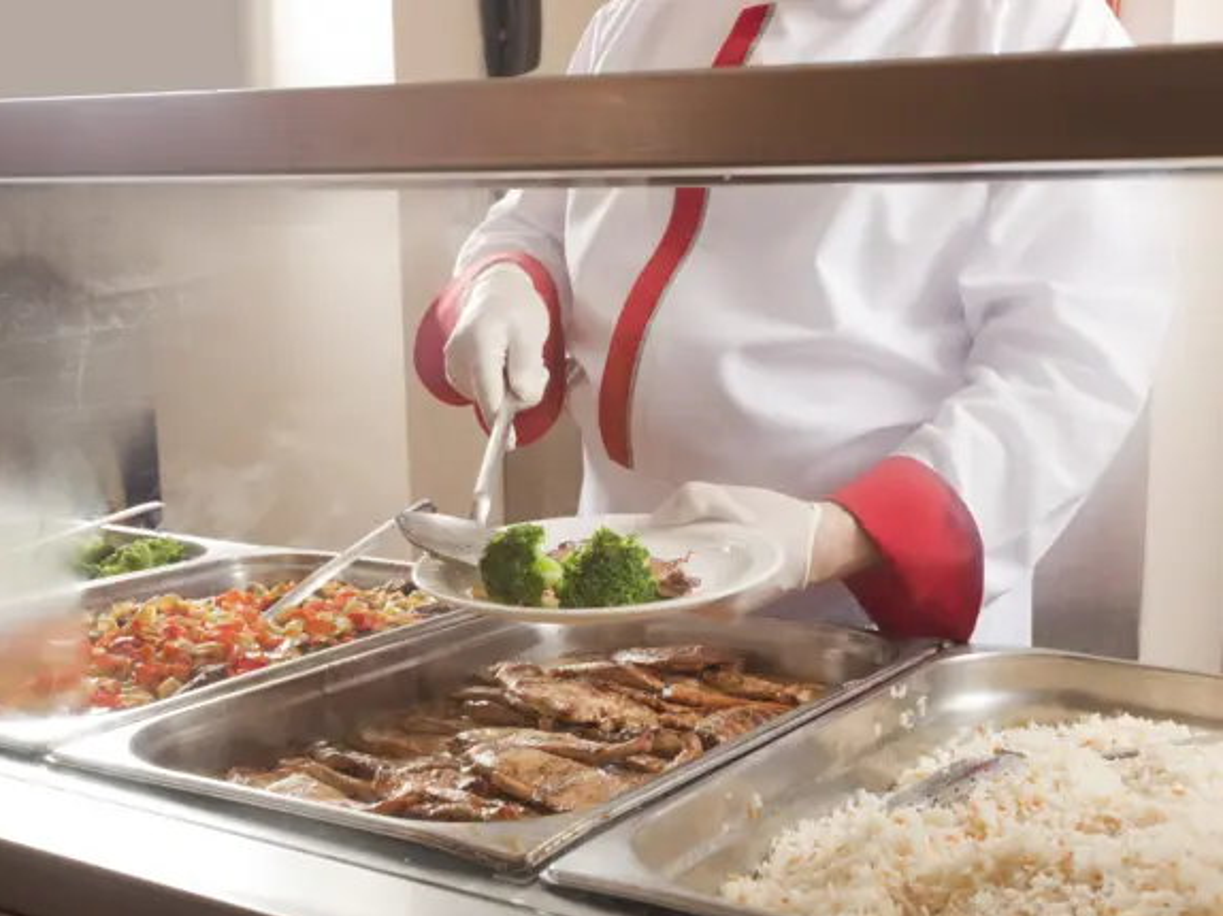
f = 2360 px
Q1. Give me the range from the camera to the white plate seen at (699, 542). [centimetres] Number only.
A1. 154.1

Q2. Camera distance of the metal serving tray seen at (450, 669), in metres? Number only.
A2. 1.629

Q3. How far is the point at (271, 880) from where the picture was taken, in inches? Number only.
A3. 47.2

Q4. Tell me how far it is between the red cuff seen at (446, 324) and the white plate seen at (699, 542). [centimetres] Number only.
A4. 32.4

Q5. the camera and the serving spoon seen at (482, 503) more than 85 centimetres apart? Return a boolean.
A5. True

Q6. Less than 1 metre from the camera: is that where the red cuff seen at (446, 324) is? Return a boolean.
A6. False

